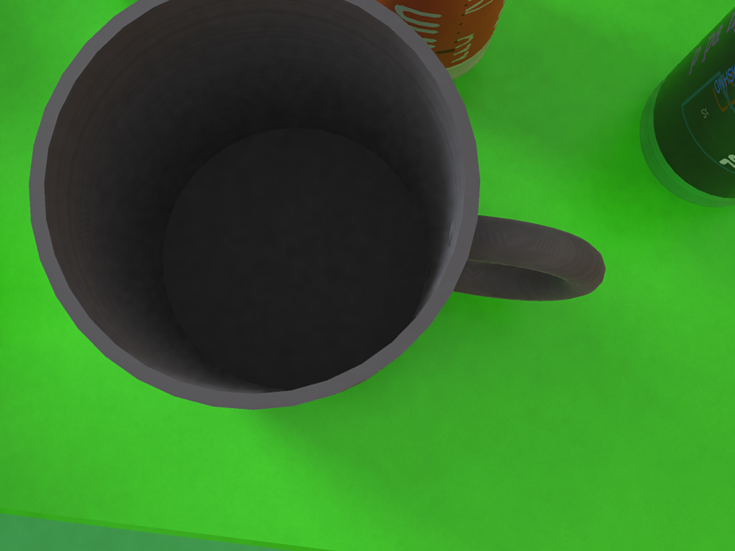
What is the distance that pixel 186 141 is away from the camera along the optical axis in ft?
0.883

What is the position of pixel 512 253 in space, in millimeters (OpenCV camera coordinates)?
(31, -5, 200)

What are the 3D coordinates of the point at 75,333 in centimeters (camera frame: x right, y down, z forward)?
(-9.1, 1.8, 29.6)

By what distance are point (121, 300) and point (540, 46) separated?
6.37 inches

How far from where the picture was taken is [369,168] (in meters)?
0.298

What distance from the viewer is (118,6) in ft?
1.009

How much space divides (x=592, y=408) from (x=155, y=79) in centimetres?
16.5

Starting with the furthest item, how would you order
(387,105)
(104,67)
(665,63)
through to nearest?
(665,63)
(387,105)
(104,67)

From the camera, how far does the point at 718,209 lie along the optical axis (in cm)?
30.1

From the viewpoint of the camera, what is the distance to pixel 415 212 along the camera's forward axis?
296 mm

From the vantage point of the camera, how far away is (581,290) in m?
0.224

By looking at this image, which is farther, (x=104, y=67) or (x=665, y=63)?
(x=665, y=63)

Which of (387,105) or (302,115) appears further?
(302,115)

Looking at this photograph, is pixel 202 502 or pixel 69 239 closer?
pixel 69 239

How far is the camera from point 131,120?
0.740 ft

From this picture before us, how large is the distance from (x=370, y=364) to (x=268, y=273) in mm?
118

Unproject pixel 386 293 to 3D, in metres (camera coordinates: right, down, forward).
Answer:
(0.006, 0.006, 0.293)

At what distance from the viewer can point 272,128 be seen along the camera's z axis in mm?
298

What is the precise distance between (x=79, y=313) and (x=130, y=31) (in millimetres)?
58

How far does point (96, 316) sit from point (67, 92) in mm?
45

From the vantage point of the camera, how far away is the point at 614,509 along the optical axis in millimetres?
290

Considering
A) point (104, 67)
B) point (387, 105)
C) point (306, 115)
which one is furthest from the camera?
point (306, 115)

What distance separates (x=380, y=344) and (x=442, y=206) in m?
0.071
